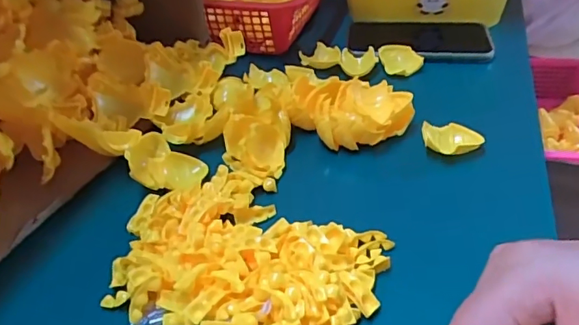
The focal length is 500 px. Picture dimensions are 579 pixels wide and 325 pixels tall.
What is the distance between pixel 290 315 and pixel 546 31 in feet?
3.607

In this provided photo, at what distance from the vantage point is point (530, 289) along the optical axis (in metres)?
0.194

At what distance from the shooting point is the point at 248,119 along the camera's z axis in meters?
0.401

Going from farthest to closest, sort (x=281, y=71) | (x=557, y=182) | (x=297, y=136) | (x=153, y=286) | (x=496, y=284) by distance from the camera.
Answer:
(x=557, y=182) > (x=281, y=71) > (x=297, y=136) > (x=153, y=286) > (x=496, y=284)

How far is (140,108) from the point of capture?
1.433 feet

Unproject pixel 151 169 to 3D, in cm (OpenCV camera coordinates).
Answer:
(-10.1, 0.6, 36.9)

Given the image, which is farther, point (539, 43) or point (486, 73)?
point (539, 43)

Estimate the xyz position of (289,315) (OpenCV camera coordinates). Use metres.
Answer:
(0.000, 0.078, 0.254)

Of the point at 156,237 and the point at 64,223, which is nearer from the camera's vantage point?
the point at 156,237

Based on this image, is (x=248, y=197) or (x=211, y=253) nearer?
(x=211, y=253)

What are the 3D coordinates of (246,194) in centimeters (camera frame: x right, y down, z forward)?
(-3.1, 2.3, 36.2)

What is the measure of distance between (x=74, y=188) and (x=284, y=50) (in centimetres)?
26.9

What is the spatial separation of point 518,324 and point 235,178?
224 millimetres

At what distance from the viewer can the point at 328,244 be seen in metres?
0.301

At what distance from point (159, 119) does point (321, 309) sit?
232 mm

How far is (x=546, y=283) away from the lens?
0.194 m

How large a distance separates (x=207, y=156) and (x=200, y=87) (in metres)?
0.086

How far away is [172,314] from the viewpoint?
0.263m

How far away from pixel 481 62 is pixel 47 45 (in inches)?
15.97

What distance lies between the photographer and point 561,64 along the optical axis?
3.478 feet

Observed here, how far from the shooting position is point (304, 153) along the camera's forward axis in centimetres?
40.7

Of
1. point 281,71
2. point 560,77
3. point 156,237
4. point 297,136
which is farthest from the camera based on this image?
point 560,77

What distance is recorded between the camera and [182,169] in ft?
1.272
